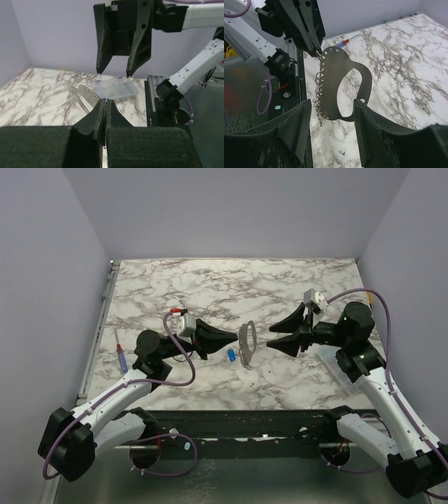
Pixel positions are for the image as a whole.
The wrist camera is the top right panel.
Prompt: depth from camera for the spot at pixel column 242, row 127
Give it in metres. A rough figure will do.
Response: The camera is 0.51 metres from the spot at pixel column 242, row 127.

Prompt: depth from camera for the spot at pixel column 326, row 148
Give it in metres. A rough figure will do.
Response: The camera is 0.41 metres from the spot at pixel column 326, row 148.

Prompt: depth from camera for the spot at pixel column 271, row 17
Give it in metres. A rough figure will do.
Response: The camera is 0.30 metres from the spot at pixel column 271, row 17.

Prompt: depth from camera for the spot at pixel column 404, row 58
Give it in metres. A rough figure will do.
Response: The camera is 0.58 metres from the spot at pixel column 404, row 58.

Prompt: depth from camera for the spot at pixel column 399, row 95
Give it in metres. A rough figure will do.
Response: The camera is 0.48 metres from the spot at pixel column 399, row 95.

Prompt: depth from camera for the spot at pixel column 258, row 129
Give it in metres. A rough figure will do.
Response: The camera is 0.07 metres from the spot at pixel column 258, row 129.

